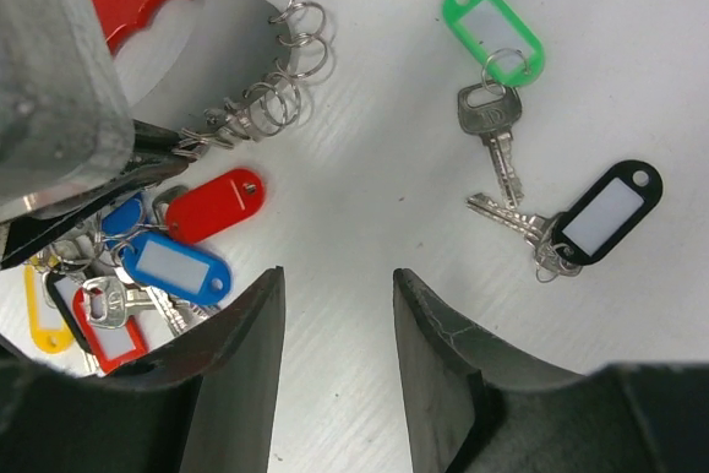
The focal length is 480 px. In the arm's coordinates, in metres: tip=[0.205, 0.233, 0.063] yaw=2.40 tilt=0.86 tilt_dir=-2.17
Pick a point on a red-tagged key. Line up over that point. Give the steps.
Red-tagged key: pixel (227, 200)
Where the gripper would land: (361, 257)
Offset right in the image ~ -0.059 m
Offset up in the image ~ 0.025 m
Image right, in the arm's axes = (cos(yaw), sin(yaw)) = (cos(2.40), sin(2.40)) = (-0.737, 0.675)
Image up, in the arm's axes = (-sin(yaw), cos(yaw)) = (-0.675, -0.737)
Move = offset right * image right + offset up * image up = -0.059 * (-0.737, 0.675) + 0.025 * (-0.675, -0.737) = (0.027, -0.058) m
New position = tip + move = (0.205, 0.233) + (0.027, -0.058) = (0.232, 0.175) m
Distance to move = sqrt(0.027**2 + (-0.058)**2) = 0.064 m
Lined up already (within 0.02 m)? 0.064 >= 0.02, so no
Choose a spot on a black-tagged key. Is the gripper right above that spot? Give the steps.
Black-tagged key: pixel (623, 196)
Where the gripper would land: (361, 257)
Offset right in the image ~ 0.103 m
Offset up in the image ~ 0.027 m
Image right, in the arm's axes = (cos(yaw), sin(yaw)) = (cos(2.40), sin(2.40)) = (-0.737, 0.675)
Image up, in the arm's axes = (-sin(yaw), cos(yaw)) = (-0.675, -0.737)
Move = offset right * image right + offset up * image up = 0.103 * (-0.737, 0.675) + 0.027 * (-0.675, -0.737) = (-0.094, 0.050) m
New position = tip + move = (0.205, 0.233) + (-0.094, 0.050) = (0.111, 0.283) m
Distance to move = sqrt((-0.094)**2 + 0.050**2) = 0.106 m
Lined up (within 0.02 m)? 0.106 >= 0.02, so no
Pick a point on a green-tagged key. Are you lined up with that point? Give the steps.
Green-tagged key: pixel (485, 25)
Where the gripper would land: (361, 257)
Offset right in the image ~ 0.050 m
Offset up in the image ~ 0.095 m
Image right, in the arm's axes = (cos(yaw), sin(yaw)) = (cos(2.40), sin(2.40)) = (-0.737, 0.675)
Image up, in the arm's axes = (-sin(yaw), cos(yaw)) = (-0.675, -0.737)
Move = offset right * image right + offset up * image up = 0.050 * (-0.737, 0.675) + 0.095 * (-0.675, -0.737) = (-0.101, -0.036) m
New position = tip + move = (0.205, 0.233) + (-0.101, -0.036) = (0.104, 0.197) m
Distance to move = sqrt((-0.101)**2 + (-0.036)**2) = 0.107 m
Lined up (within 0.02 m)? 0.107 >= 0.02, so no
